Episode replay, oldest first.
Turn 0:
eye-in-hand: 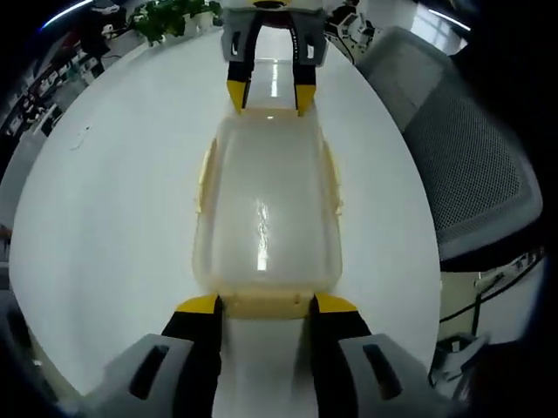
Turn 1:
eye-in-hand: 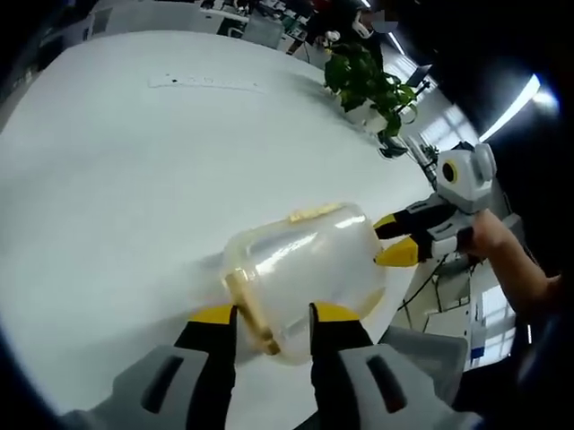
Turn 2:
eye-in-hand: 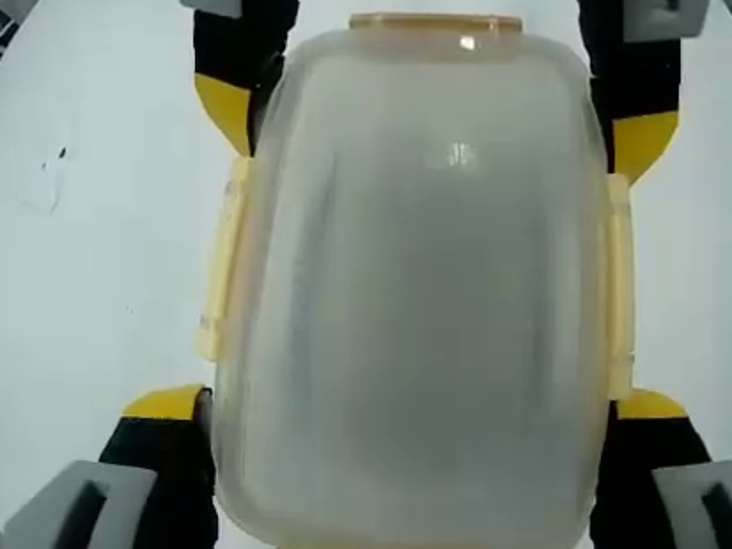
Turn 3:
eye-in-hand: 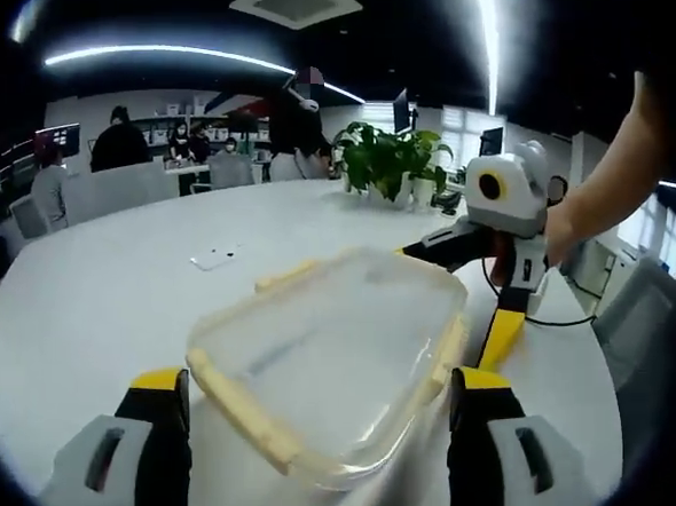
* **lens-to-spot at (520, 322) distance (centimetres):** 11.3
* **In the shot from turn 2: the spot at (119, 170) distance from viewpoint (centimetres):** 21.6
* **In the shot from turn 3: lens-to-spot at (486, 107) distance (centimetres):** 410.3
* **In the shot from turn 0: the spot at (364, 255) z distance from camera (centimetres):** 13.4
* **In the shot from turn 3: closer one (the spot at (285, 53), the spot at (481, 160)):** spot at (481, 160)
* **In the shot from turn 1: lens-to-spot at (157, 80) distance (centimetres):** 23.2
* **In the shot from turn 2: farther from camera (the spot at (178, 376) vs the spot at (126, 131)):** spot at (126, 131)
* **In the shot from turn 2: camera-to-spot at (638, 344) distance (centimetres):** 13.6
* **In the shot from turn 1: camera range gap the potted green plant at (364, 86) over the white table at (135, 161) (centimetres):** 28.9
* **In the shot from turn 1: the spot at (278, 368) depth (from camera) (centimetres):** 15.1
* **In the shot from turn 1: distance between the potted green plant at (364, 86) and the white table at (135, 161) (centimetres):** 62.3
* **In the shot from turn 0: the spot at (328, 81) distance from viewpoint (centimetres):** 24.3
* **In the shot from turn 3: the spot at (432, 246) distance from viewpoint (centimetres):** 22.7
